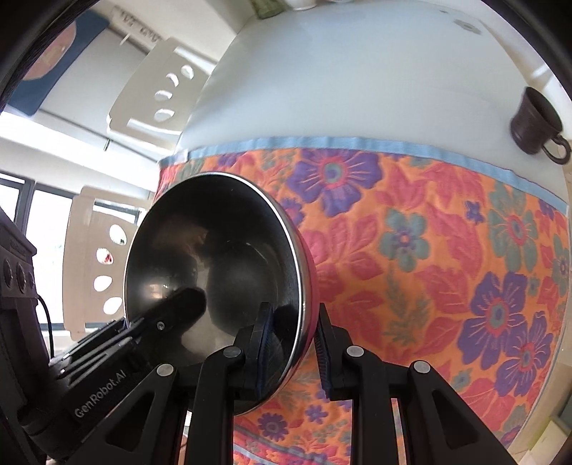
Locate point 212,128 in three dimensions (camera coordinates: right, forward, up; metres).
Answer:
(-0.143, 0.353, 0.233)

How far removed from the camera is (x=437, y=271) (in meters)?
0.19

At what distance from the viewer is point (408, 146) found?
0.706 feet

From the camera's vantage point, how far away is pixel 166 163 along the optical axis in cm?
37.9

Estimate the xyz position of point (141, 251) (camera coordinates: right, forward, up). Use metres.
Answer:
(-0.096, 0.122, 0.000)

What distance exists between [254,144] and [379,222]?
0.697ft

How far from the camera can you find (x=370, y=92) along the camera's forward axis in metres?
0.24

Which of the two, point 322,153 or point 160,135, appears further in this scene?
point 160,135

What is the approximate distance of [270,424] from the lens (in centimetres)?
23.3

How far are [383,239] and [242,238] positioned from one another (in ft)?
0.49

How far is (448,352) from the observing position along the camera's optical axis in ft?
0.56

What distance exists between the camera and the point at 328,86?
272 millimetres

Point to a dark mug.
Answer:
[537, 121]

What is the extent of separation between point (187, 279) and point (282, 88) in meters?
0.35

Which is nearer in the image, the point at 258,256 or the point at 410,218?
the point at 258,256

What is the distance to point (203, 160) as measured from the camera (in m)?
0.34

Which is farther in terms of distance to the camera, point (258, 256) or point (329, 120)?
point (329, 120)

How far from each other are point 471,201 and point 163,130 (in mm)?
632
